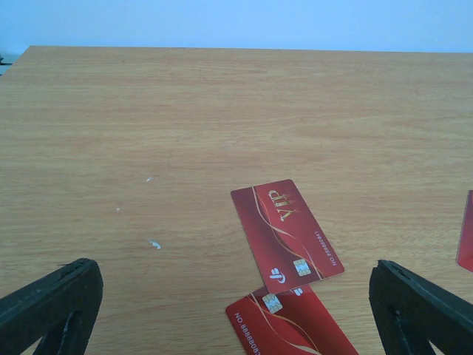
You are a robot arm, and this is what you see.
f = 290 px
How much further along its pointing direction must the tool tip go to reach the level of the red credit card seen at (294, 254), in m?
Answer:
0.082 metres
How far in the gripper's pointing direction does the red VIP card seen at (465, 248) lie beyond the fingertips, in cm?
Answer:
9.4 centimetres
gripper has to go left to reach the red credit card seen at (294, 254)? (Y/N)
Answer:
N
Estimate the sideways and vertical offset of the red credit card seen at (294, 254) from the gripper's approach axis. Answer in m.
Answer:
right by 0.039 metres, then down by 0.062 metres
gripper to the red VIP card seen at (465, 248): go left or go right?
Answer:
right
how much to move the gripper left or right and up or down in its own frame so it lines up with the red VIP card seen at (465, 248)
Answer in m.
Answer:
right by 0.164 metres, then down by 0.065 metres
